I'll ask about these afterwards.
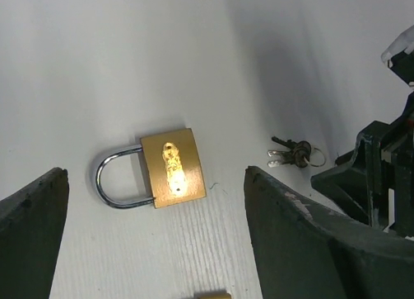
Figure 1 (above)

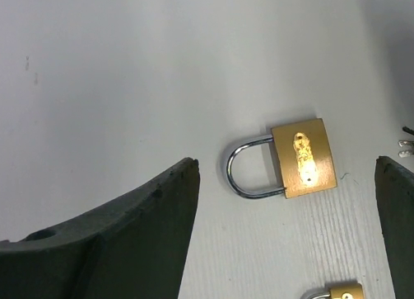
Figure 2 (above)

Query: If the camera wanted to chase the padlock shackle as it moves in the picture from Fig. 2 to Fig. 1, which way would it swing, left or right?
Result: Left
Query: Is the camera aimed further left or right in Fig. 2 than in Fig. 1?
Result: Left
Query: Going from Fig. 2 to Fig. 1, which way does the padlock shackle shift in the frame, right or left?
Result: Left
